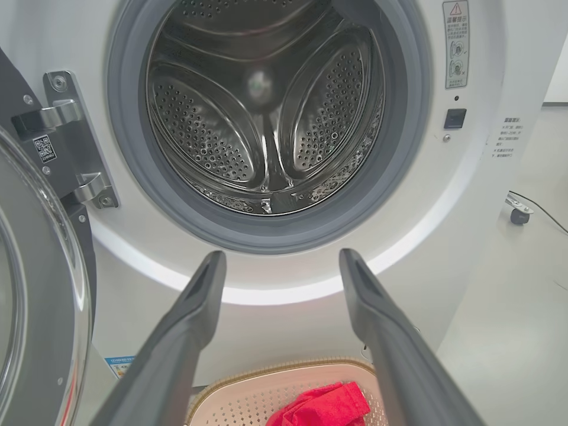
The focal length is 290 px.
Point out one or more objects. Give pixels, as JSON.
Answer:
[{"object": "drum", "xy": [266, 119]}]

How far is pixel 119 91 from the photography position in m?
0.26

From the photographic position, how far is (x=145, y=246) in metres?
0.34

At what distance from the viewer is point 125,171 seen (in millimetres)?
295

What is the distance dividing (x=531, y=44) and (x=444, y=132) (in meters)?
0.10

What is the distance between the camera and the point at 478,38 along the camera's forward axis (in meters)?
0.27

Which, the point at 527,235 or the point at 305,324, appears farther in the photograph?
the point at 527,235

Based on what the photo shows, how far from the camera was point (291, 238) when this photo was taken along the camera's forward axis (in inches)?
14.28

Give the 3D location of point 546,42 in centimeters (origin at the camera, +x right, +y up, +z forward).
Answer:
(24.5, 15.9, 26.3)

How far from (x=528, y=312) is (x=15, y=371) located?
33.65 inches

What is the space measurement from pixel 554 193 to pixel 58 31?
154.0cm

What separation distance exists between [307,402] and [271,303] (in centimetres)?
14.0

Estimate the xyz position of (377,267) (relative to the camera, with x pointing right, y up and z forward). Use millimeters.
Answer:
(122, -72, 389)

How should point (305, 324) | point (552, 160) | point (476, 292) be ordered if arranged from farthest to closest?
point (552, 160), point (476, 292), point (305, 324)

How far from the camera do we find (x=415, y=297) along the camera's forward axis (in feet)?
1.39

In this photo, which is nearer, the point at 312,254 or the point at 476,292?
the point at 312,254

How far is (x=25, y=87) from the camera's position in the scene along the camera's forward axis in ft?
0.66

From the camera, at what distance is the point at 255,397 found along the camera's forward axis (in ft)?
1.32
